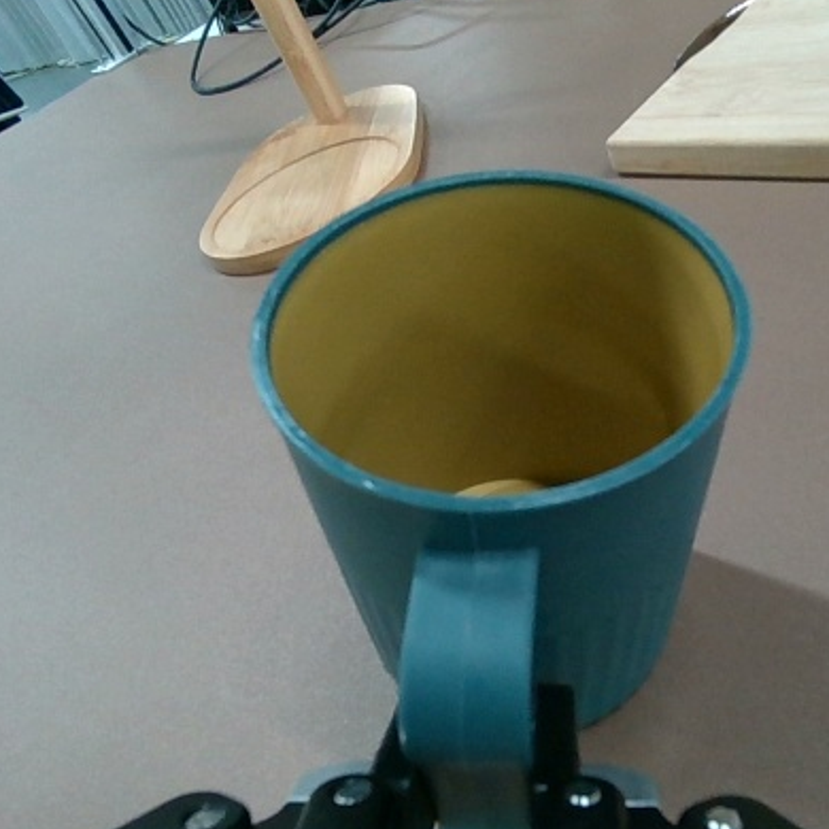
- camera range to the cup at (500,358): 0.195 metres
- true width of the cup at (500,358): 0.073 metres
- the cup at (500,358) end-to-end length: 0.115 metres
